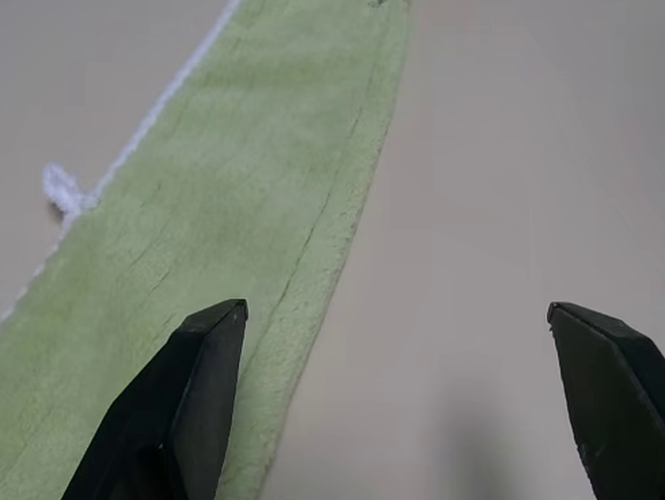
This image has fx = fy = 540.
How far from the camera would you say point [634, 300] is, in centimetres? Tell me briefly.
19.4 centimetres from the camera.
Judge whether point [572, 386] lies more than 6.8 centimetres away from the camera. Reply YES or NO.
YES
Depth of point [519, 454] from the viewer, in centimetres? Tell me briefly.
16.4 centimetres or so.
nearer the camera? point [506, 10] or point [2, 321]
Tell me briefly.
Closer: point [2, 321]
